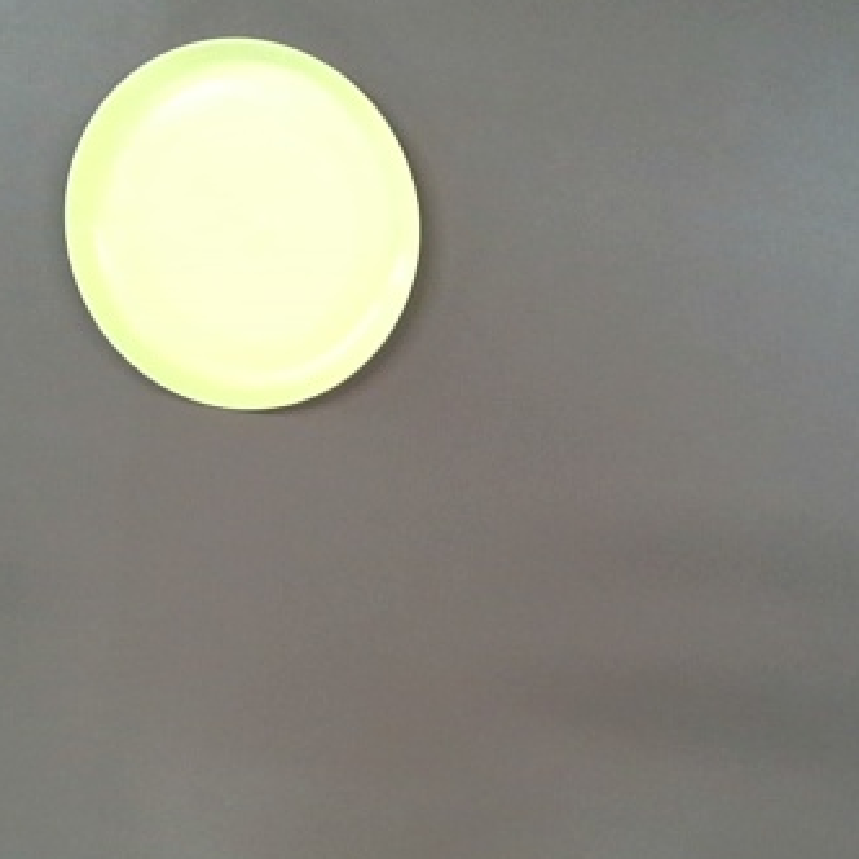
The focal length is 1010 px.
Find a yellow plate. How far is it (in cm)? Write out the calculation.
Pixel: (241, 192)
Endpoints: (241, 40), (241, 407)
Size in pixels = 407 - 40 = 367 px
Physical size ≈ 18.6 cm
Distance = focal length × physical size / size in pixels = 1010 × 18.6 / 367 = 51.2 cm
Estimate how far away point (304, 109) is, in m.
0.515
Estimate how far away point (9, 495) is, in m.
0.586
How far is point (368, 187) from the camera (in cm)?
52.6
